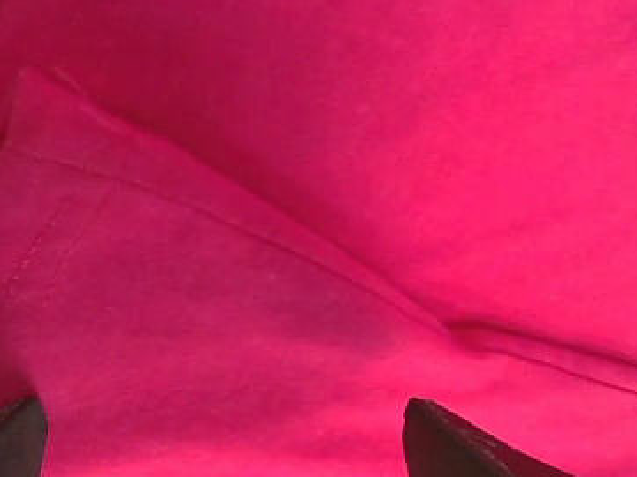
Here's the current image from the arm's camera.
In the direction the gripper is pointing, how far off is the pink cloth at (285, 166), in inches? Looks like 1.3 in.
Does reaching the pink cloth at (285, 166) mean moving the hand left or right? Right, as far as I can tell.
